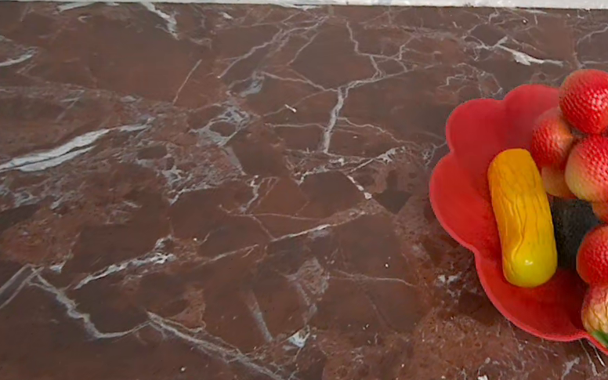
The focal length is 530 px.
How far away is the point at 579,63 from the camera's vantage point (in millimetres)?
573

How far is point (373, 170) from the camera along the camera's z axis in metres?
0.458

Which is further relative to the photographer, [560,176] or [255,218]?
[255,218]

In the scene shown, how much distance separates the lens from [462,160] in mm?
421

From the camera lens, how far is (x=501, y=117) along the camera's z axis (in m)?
0.450

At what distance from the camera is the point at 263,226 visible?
0.423m

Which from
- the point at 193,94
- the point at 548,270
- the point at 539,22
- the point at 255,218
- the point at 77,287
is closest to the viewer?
the point at 548,270

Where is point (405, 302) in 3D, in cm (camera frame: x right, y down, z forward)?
(7.4, 7.5, 38.6)

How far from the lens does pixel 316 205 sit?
43.6cm

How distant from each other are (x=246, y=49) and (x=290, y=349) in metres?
0.288

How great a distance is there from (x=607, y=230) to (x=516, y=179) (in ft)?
0.300

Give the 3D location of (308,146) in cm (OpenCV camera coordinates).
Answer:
(0.7, -3.5, 47.2)

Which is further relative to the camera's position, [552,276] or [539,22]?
[539,22]

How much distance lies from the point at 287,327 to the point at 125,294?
101mm

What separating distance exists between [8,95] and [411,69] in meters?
0.336

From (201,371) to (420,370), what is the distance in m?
0.132

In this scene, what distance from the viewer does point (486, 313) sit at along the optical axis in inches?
14.98

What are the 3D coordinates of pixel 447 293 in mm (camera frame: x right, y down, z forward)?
(106, 72, 390)

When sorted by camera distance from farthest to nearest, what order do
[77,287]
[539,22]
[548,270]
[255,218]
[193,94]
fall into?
[539,22]
[193,94]
[255,218]
[77,287]
[548,270]

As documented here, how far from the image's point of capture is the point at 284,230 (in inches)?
16.57

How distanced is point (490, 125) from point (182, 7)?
33.4 cm

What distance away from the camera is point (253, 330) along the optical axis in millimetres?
377

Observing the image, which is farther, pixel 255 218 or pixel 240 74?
pixel 240 74
